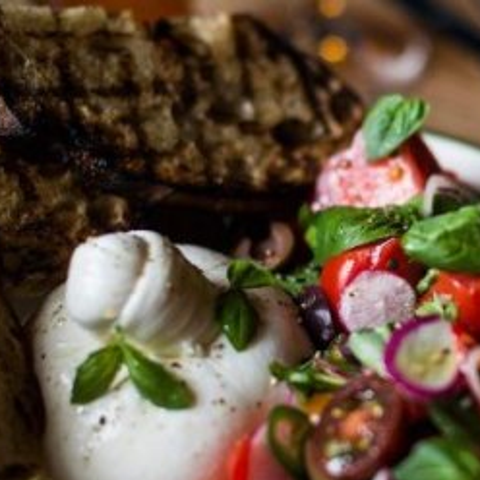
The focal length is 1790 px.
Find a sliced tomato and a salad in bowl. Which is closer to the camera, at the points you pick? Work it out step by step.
Sliced tomato: at (374, 175), depth ≈ 55.7 cm
Salad in bowl: at (335, 405), depth ≈ 46.4 cm
Comparison: 46.4 < 55.7
Answer: salad in bowl
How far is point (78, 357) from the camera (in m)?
0.50
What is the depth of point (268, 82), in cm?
59.1
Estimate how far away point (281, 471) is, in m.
0.47
